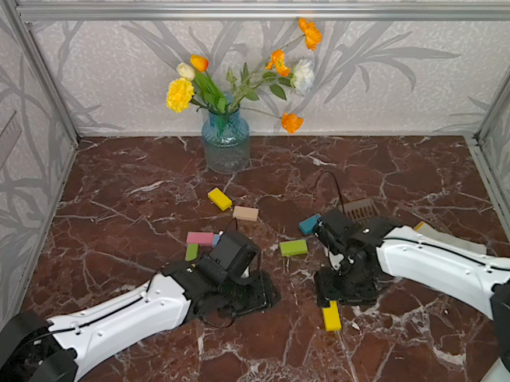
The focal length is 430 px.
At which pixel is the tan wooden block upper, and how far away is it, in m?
(242, 213), 1.059 m
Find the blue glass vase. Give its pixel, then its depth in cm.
(226, 138), 105.9 cm
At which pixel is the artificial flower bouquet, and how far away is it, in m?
(190, 88), 0.924 m
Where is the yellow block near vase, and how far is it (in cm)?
(217, 196), 109.2 cm
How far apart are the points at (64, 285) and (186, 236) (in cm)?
28.4
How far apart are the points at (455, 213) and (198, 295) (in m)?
0.753
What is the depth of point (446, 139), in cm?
123.4
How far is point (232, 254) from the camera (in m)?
0.658
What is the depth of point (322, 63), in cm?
110.7
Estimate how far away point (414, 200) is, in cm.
109.4
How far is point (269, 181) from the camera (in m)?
1.142
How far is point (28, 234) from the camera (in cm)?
105.2
